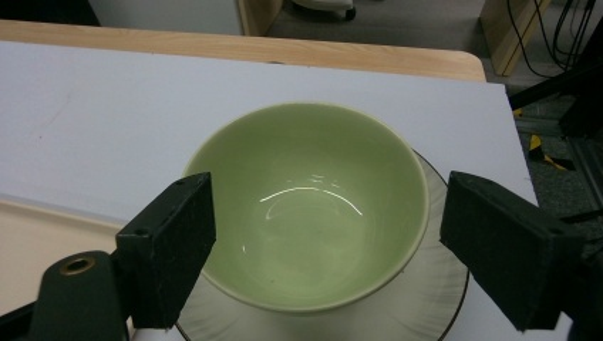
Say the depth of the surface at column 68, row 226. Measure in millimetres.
219 mm
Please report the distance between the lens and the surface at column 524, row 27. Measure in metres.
1.127 m
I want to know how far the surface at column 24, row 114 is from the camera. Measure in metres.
0.317 m
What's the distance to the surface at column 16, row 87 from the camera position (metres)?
0.353 m
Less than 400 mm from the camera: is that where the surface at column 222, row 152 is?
yes
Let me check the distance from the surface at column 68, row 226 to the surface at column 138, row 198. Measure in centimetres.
4.8 cm
